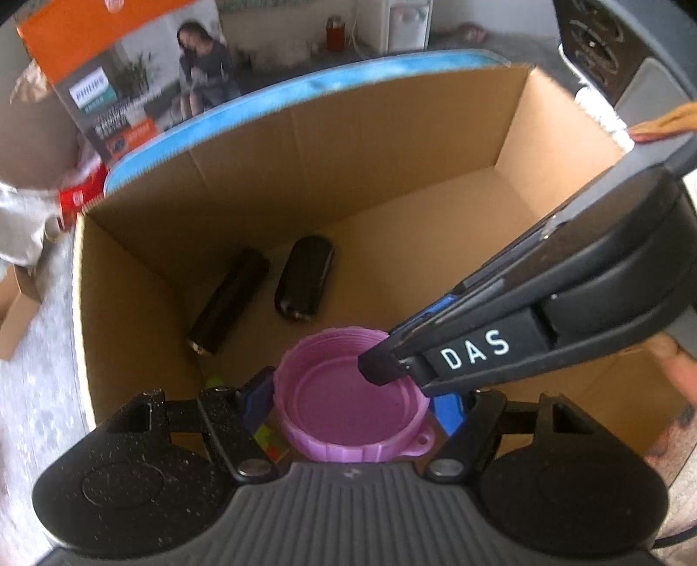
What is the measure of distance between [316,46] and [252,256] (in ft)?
5.071

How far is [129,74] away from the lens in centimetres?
53.6

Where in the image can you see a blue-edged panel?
(279,105)

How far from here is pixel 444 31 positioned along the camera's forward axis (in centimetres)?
132.9

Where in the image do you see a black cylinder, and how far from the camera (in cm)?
(229, 301), 21.5 cm

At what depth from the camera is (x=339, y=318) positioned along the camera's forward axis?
226 mm

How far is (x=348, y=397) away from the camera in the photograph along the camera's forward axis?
0.141 meters

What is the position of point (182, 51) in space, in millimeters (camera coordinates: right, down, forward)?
(-440, -640, 577)

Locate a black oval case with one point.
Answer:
(305, 279)

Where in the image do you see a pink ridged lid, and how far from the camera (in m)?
(349, 401), 0.140 m

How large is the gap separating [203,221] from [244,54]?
4.846 ft

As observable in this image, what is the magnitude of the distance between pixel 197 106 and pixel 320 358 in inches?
37.38

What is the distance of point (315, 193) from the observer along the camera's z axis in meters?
0.226

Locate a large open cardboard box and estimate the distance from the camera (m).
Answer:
[392,144], 0.216 m

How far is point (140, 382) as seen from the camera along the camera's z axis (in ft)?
0.440

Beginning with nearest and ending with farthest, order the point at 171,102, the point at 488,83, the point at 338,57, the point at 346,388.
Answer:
the point at 346,388 → the point at 488,83 → the point at 171,102 → the point at 338,57

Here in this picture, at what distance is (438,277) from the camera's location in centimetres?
23.6

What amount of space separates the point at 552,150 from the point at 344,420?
0.249 metres

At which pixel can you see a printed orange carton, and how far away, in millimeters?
(126, 74), 531 millimeters

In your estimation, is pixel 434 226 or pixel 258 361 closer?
pixel 258 361

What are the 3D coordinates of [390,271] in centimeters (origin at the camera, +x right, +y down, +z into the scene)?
(2.9, -1.9, 23.9)

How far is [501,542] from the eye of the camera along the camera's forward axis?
0.126ft

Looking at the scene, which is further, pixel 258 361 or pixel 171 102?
pixel 171 102
